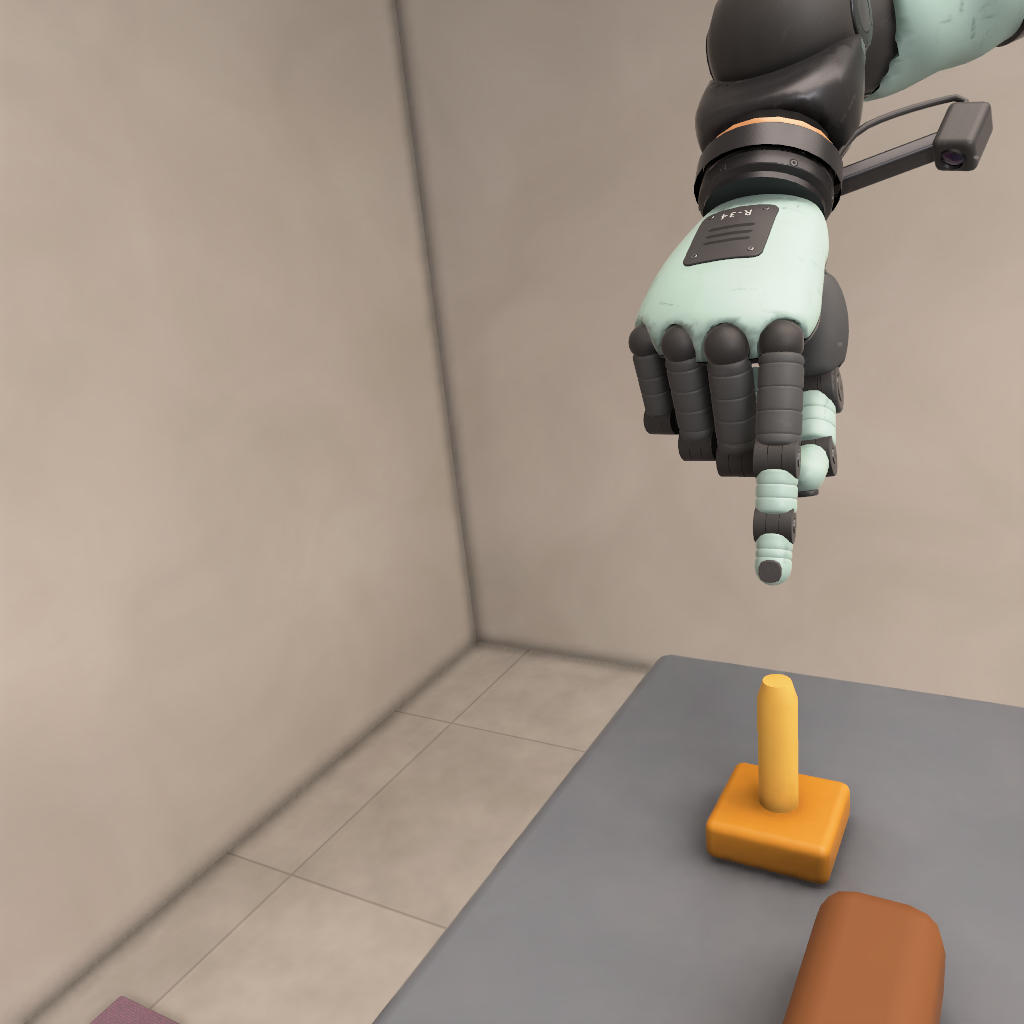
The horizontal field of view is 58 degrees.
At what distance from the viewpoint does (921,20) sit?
472mm

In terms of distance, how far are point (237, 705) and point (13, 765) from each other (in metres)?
0.407

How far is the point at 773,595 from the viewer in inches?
73.85

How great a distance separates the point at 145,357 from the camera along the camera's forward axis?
1398mm

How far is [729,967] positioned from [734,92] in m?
0.373

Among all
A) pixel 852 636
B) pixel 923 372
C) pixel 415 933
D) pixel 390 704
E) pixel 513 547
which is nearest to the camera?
pixel 415 933

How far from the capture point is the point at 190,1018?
4.185 feet

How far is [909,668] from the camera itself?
1.787m

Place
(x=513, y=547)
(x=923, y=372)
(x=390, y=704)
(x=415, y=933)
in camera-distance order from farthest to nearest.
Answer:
(x=513, y=547) → (x=390, y=704) → (x=923, y=372) → (x=415, y=933)

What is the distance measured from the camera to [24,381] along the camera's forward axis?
1.234 metres

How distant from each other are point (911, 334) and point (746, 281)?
138.4 centimetres

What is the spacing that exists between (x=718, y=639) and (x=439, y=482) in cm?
71.2

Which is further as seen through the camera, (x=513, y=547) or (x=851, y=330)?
(x=513, y=547)

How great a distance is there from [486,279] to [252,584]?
2.678 feet

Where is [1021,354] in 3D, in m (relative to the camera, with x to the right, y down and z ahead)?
(0.843, -0.261, 1.522)

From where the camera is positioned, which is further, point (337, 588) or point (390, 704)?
point (390, 704)

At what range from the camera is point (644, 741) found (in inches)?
18.59

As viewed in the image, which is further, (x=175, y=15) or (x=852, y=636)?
(x=852, y=636)

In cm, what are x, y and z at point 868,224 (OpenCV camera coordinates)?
(60.9, -49.1, 157.0)

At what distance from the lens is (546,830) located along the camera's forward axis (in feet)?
1.355

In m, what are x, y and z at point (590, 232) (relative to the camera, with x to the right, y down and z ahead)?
(0.155, -0.552, 1.815)

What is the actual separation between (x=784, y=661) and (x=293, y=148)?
1380 millimetres

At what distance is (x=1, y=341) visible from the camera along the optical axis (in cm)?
120.3
